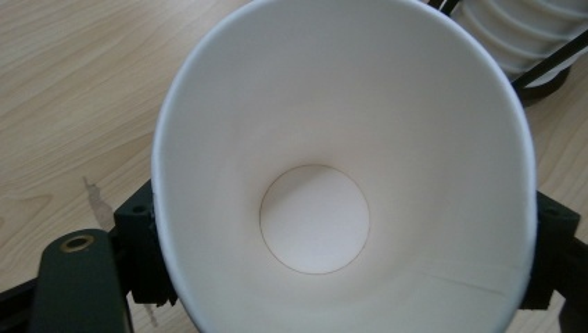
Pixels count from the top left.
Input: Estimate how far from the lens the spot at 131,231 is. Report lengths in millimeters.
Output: 68
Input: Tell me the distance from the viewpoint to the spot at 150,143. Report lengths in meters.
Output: 0.182
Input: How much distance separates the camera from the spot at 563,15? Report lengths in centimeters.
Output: 14.4
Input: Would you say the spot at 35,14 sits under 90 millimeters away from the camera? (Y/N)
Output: N
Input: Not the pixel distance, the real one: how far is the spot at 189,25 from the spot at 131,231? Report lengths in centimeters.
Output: 19.3
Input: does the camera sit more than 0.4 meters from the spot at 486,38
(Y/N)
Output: N
